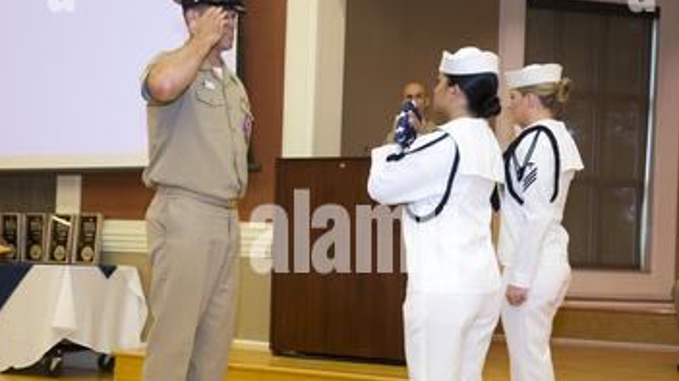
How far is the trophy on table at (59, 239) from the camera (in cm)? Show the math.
Endpoints: (61, 214), (59, 263)
Physical span ≈ 29.4 cm
Span in the image = √((61 − 59)² + (263 − 214)²) = 49 px
Focal length ≈ 1080 px
Depth = focal length × physical span / span in the image = 1080 × 29.4 / 49 = 648.0 cm
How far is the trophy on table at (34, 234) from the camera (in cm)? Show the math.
Endpoints: (36, 212), (34, 262)
Physical span ≈ 29.3 cm
Span in the image = √((36 − 34)² + (262 − 212)²) = 50 px
Depth = focal length × physical span / span in the image = 1080 × 29.3 / 50 = 632.9 cm
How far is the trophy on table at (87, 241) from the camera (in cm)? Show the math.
Endpoints: (89, 212), (85, 264)
Physical span ≈ 30.5 cm
Span in the image = √((89 − 85)² + (264 − 212)²) = 52 px
Depth = focal length × physical span / span in the image = 1080 × 30.5 / 52 = 633.5 cm
